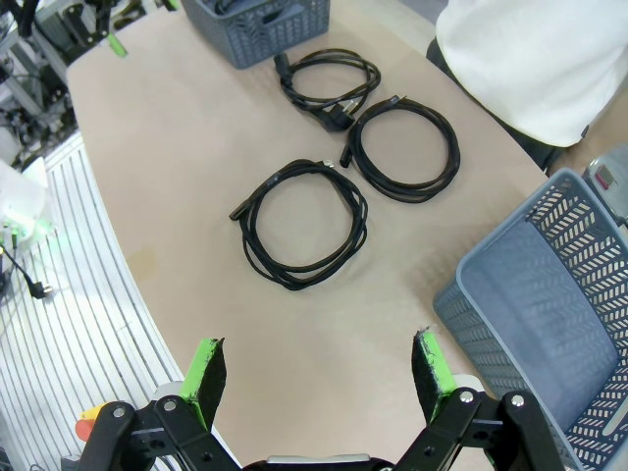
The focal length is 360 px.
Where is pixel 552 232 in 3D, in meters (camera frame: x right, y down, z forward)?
(0.329, -0.015, 0.414)

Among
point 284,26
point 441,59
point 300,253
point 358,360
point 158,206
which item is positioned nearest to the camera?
point 358,360

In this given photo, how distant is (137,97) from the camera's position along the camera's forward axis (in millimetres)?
564

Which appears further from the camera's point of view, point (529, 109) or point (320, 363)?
point (529, 109)

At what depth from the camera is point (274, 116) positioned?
1.727 ft

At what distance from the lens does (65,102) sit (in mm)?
1564

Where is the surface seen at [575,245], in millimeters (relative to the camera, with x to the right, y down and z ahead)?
(348, 4, 385)

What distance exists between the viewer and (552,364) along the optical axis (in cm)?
38.0

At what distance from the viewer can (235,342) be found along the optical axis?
1.363 ft

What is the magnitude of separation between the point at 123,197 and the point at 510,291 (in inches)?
22.72

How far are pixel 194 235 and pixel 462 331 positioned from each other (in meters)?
0.358

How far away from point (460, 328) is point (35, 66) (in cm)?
244.3

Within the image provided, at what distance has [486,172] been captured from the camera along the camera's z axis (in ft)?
1.571

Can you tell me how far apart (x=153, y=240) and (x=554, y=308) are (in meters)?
0.568

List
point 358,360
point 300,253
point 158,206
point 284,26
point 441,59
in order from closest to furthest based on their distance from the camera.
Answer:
point 358,360
point 300,253
point 158,206
point 284,26
point 441,59

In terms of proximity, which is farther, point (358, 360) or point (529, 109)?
point (529, 109)

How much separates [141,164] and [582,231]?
25.34 inches

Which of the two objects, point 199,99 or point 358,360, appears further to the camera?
point 199,99

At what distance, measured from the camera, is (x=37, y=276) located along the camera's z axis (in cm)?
60.6

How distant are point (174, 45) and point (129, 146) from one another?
0.841ft

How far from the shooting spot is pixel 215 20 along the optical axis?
0.455m

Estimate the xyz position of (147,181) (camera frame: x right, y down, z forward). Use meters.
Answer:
(-0.257, -0.095, 0.500)

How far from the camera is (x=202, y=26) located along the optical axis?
56.3 centimetres
